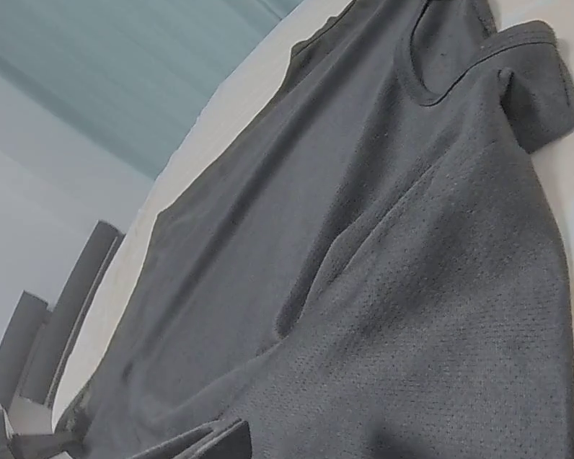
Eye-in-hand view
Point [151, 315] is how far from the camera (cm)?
Looks like 38.5 cm.

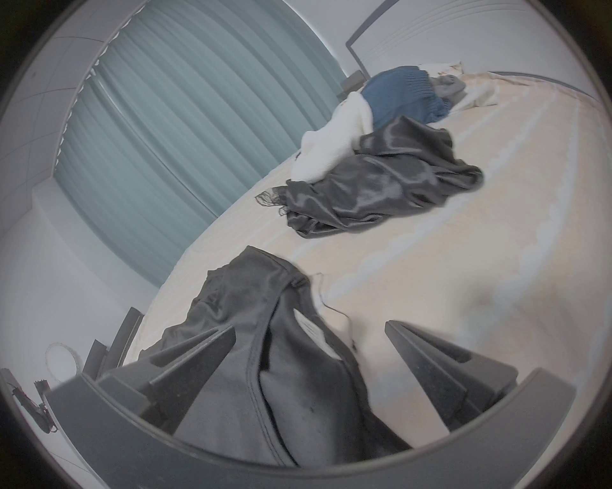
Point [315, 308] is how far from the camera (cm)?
Looks like 13.1 cm.

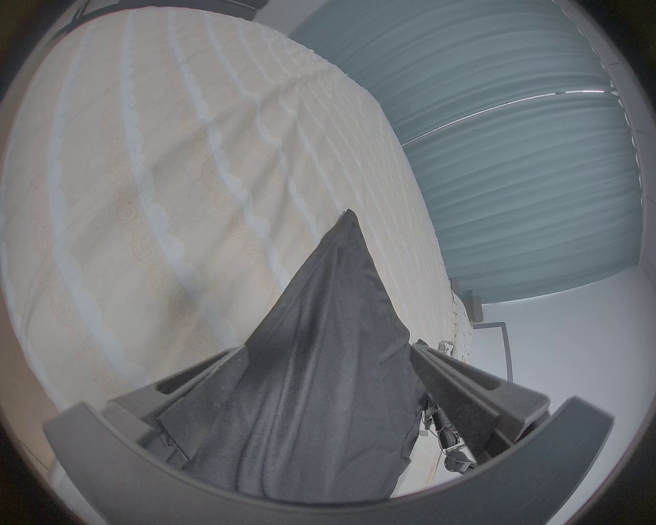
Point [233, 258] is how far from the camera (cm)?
Looks like 14.0 cm.

